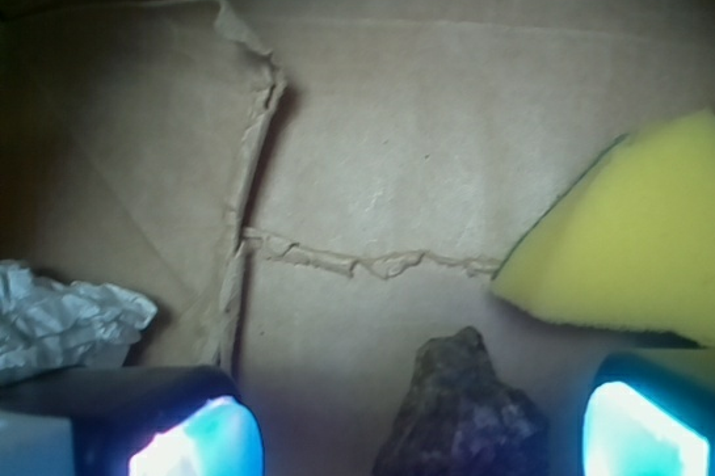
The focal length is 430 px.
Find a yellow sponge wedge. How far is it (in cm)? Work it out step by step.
Pixel: (677, 238)
Endpoints: (661, 331), (693, 115)
Span in pixels = √((693 - 661)² + (331 - 115)²) = 218 px
Real span ≈ 3.7 cm
Depth = focal length · real span / span in pixels = 430 · 3.7 / 218 = 7.3 cm
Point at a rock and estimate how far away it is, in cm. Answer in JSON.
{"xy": [465, 453], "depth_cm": 7.2}
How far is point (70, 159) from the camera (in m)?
0.11
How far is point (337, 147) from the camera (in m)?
0.11
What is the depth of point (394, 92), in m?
0.11
